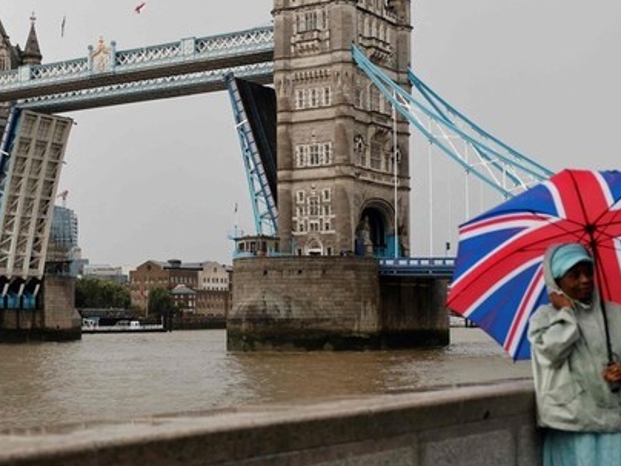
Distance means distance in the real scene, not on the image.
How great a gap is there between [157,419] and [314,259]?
3760 cm

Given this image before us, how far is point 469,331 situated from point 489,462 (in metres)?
76.5

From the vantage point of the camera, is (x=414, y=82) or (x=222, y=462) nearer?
(x=222, y=462)

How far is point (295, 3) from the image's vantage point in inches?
1757

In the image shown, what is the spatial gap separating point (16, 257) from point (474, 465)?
5432cm

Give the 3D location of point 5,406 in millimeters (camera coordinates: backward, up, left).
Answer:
(-20659, -3321, 5826)

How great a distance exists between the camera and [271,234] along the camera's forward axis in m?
45.6

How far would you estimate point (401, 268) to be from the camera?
135ft

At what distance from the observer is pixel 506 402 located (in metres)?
3.58

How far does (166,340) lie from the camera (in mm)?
60488

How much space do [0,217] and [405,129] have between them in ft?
69.1

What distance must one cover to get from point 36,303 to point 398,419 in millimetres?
55243

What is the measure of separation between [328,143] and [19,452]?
41.8 m

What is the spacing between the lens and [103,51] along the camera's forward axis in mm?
50841

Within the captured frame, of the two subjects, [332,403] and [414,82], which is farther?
[414,82]

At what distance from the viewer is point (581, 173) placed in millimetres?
3733

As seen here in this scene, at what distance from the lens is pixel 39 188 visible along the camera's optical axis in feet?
182

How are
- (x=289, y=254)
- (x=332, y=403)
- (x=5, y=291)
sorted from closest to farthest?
1. (x=332, y=403)
2. (x=289, y=254)
3. (x=5, y=291)

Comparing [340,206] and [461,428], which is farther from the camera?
[340,206]

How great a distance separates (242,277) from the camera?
40223 mm

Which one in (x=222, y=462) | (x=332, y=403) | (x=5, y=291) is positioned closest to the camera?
(x=222, y=462)

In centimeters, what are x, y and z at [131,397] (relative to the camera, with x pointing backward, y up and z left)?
(-2233, -341, 371)

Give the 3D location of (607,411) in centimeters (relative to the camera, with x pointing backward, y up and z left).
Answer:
(-341, -57, -95)
